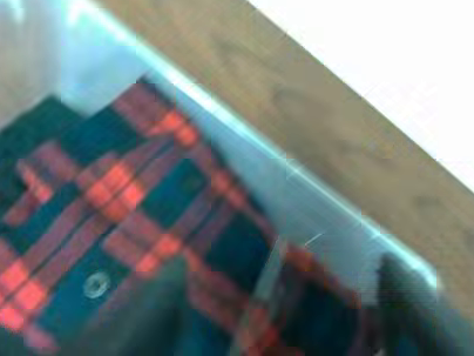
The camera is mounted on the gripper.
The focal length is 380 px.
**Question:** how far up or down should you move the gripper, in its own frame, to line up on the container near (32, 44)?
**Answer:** up by 2.0 cm

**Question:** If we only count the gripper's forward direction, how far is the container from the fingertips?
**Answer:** around 22.1 cm

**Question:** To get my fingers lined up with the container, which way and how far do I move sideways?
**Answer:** left by 19.4 cm

